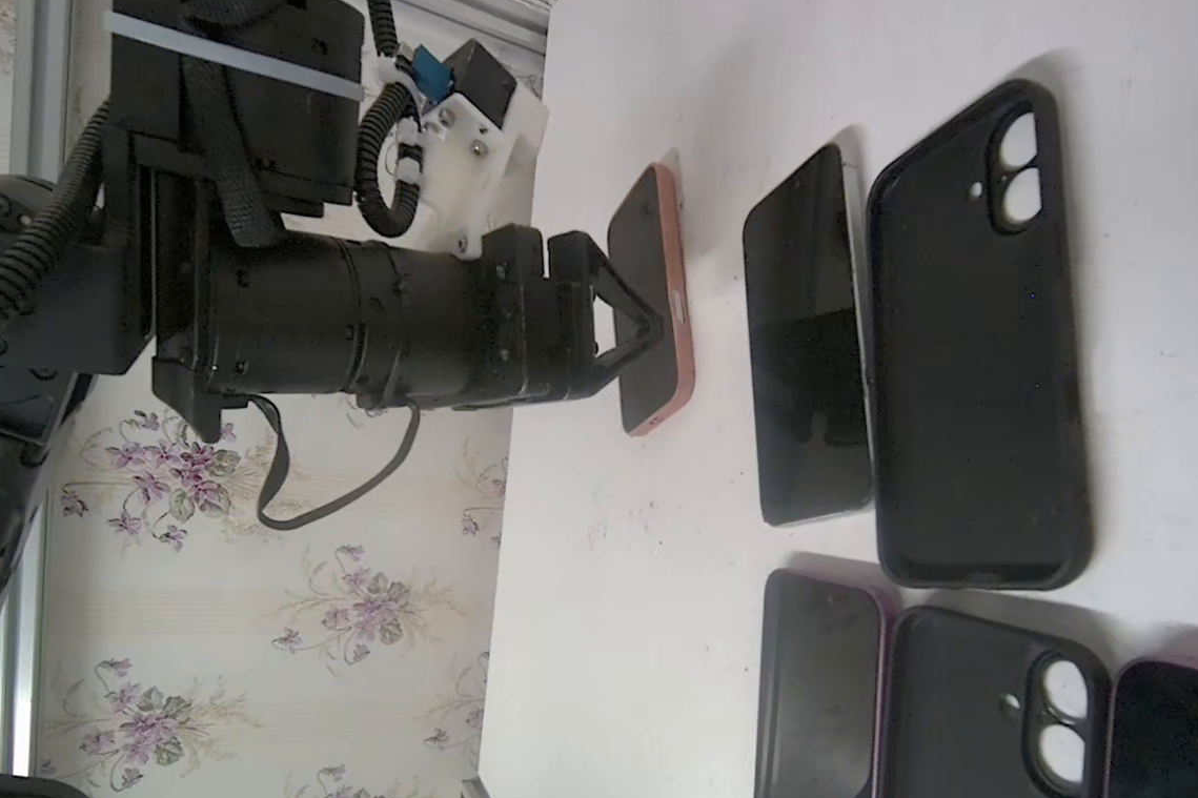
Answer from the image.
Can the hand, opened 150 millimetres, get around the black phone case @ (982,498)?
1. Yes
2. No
1.
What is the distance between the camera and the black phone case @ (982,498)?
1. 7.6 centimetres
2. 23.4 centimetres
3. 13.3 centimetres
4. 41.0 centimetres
2.
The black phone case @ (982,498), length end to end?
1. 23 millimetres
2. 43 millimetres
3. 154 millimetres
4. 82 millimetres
3.
